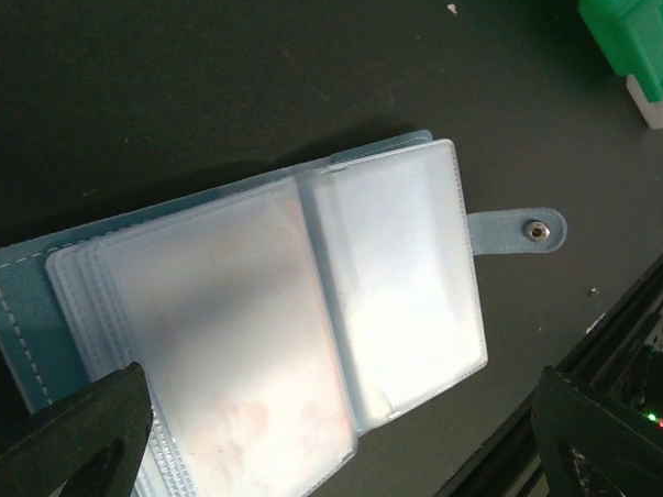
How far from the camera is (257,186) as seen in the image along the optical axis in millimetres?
132

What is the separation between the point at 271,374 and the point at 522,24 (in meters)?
0.24

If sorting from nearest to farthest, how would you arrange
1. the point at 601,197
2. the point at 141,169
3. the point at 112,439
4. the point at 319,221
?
the point at 112,439
the point at 141,169
the point at 319,221
the point at 601,197

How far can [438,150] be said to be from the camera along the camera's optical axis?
15.8 cm

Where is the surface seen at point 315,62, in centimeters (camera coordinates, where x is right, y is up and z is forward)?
(-0.6, 6.3, 14.6)

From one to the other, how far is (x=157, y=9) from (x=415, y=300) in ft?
0.40

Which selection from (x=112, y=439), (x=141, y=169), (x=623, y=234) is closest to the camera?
(x=112, y=439)

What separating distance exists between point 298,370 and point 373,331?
0.105 feet

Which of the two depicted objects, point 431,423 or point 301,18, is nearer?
point 301,18

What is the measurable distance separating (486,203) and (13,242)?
0.20 meters

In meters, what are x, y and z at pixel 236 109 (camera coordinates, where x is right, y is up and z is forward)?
(-0.028, 0.041, 0.128)

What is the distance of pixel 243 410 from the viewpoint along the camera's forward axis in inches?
4.71

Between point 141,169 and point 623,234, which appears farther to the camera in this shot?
point 623,234

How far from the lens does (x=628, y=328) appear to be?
406 mm

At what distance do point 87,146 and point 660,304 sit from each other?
1.936 ft

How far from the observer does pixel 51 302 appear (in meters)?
0.09

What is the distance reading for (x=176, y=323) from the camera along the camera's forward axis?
4.18 inches

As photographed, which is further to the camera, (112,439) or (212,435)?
(212,435)

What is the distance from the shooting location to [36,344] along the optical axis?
0.307 ft

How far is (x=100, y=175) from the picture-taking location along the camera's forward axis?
105 millimetres

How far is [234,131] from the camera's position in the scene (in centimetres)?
12.8

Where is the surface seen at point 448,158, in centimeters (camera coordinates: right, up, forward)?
(4.4, 3.4, 16.1)

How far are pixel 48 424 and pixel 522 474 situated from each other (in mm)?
279
